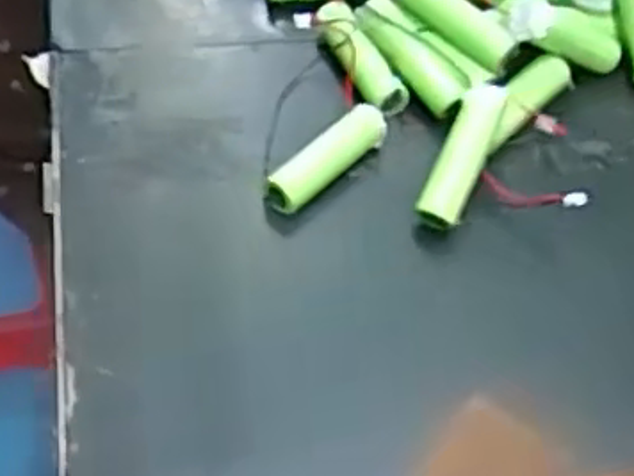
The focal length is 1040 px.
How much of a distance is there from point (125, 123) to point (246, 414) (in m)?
0.11

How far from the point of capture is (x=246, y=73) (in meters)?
0.40

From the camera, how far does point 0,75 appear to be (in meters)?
0.70

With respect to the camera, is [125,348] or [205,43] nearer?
[125,348]

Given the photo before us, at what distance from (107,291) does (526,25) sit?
0.587 ft

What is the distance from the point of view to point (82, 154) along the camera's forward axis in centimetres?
36.1

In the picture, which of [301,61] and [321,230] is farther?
[301,61]

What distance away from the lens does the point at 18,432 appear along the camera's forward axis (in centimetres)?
116.6

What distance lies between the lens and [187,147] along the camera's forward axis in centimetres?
37.3

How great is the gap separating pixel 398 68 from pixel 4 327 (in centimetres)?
73.4

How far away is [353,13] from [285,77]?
34 mm

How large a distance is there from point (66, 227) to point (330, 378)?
0.337 feet

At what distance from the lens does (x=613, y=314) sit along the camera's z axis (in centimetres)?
38.2

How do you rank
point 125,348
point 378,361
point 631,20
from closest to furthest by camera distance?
point 125,348
point 378,361
point 631,20

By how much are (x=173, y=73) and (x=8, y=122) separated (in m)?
0.36

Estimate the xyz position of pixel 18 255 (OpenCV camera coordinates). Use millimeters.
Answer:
(-391, 23, 1349)

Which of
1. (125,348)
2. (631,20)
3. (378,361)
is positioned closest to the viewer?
(125,348)

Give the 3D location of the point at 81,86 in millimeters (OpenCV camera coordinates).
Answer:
(-87, -56, 381)

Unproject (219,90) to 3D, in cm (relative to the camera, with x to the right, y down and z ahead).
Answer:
(-3.6, -5.5, 39.0)

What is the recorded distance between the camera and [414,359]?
0.36 metres

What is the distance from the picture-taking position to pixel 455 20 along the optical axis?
1.289 ft

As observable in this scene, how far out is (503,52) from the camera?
0.39m
